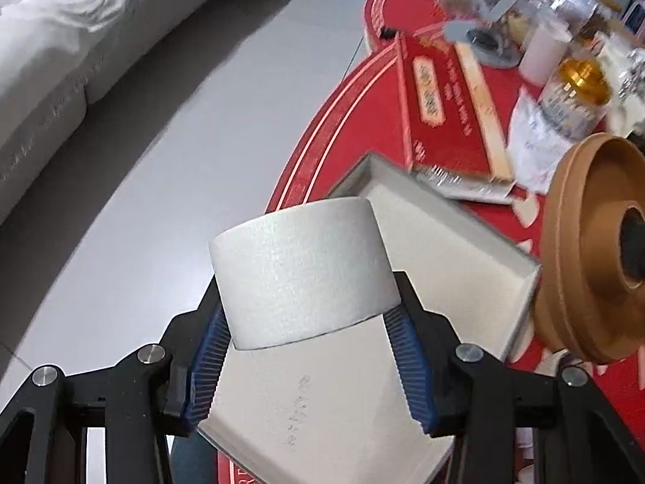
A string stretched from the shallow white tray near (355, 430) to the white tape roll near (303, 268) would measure 23 cm.
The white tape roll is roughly 3 cm across.
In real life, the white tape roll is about 5 cm long.
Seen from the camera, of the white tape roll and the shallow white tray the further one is the shallow white tray.
